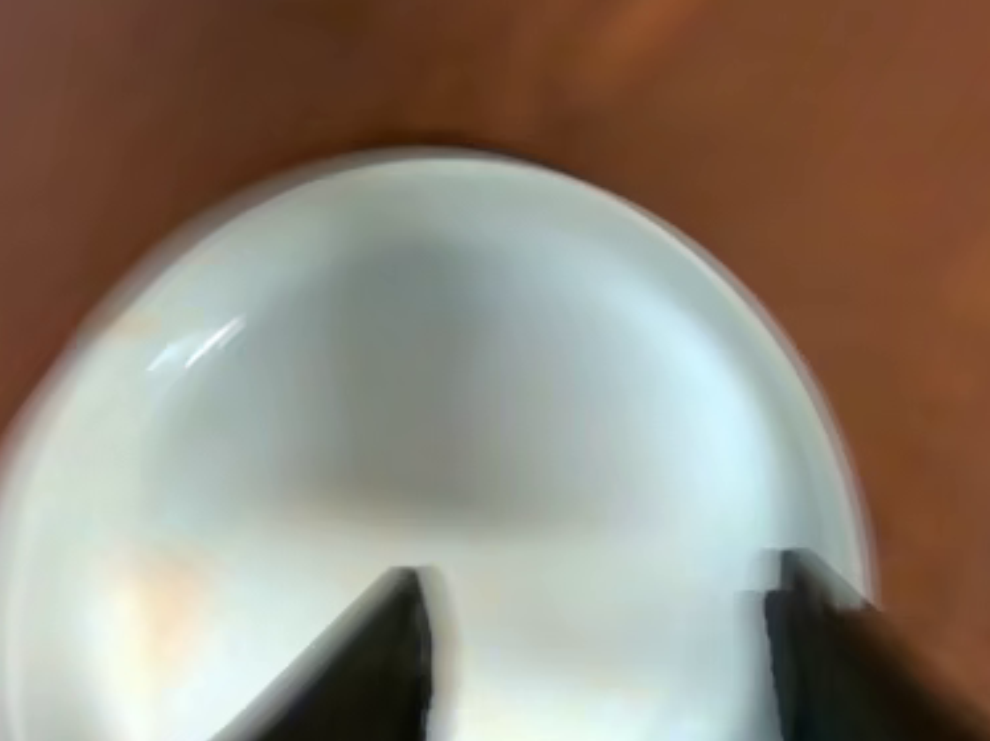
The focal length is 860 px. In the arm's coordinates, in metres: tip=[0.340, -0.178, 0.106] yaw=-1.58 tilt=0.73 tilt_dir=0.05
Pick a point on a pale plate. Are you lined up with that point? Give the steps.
Pale plate: pixel (435, 371)
Where the gripper would land if it went straight down: (600, 605)
Offset right in the image: about -0.044 m
Offset up in the image: about 0.057 m
Image right, in the arm's axes = (cos(yaw), sin(yaw)) = (cos(-1.58), sin(-1.58)) = (-0.009, -1.000)
Image up, in the arm's axes = (-sin(yaw), cos(yaw)) = (1.000, -0.009)
Move = offset right * image right + offset up * image up = -0.044 * (-0.009, -1.000) + 0.057 * (1.000, -0.009) = (0.057, 0.043) m
Target = tip + move = (0.340, -0.178) + (0.057, 0.043) = (0.397, -0.135) m
Distance to move = sqrt(0.057^2 + 0.043^2) = 0.071 m
Lined up (within 0.02 m)? 0.071 >= 0.02, so no
